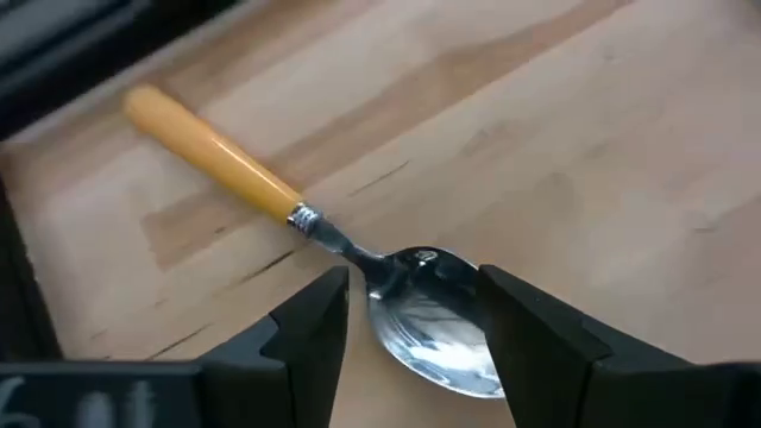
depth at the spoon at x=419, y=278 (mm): 132
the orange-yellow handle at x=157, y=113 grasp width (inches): 0.6
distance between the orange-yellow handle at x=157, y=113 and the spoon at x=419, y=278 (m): 0.123
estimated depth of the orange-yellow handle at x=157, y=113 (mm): 154
